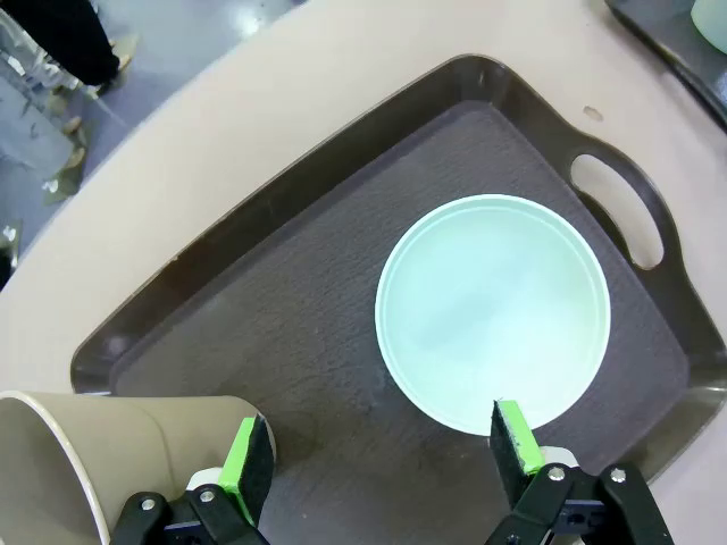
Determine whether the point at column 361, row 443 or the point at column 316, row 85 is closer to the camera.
the point at column 361, row 443
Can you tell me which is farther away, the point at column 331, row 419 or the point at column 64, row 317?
the point at column 64, row 317
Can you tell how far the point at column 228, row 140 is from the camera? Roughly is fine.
29 centimetres
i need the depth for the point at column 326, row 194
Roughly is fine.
27 centimetres
